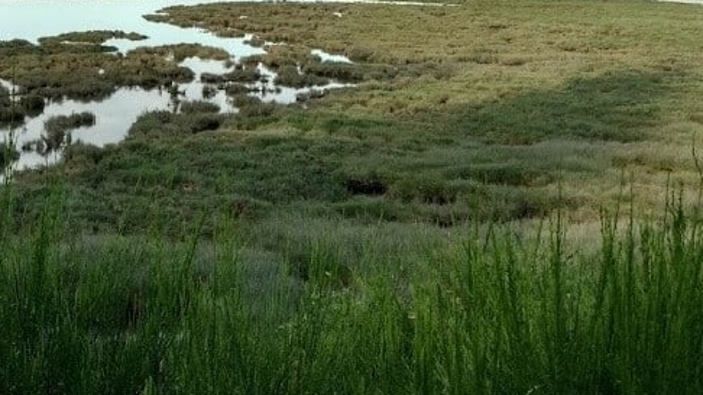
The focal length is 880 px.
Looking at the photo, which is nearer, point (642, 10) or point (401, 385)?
point (401, 385)

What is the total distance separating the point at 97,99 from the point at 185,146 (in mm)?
9688

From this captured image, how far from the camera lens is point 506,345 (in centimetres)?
322

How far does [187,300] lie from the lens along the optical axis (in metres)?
3.80

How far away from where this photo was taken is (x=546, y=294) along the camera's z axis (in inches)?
126

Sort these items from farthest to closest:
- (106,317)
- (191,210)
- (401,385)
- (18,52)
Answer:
(18,52), (191,210), (106,317), (401,385)

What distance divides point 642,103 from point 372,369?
96.0 ft

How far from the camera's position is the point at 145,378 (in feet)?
12.1

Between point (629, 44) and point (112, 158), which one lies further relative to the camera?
point (629, 44)

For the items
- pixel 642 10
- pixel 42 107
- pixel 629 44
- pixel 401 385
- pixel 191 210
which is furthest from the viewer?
pixel 642 10

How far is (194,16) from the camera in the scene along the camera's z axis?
2460 inches

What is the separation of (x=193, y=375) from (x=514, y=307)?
123 centimetres

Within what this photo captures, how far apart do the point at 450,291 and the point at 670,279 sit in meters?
0.89

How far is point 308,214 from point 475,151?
7.56m

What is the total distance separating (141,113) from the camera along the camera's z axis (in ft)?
91.5

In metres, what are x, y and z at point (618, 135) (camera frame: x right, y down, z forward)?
(7.38, -1.78, 25.74)

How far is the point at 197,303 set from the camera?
11.5 feet

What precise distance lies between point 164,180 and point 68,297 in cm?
1370

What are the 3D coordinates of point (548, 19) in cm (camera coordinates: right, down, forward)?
(1441, -1319, 6670)

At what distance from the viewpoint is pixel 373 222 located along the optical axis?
15.8 meters

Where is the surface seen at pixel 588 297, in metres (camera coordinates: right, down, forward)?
(0.96, 0.41, 3.82)

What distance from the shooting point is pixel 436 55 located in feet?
147
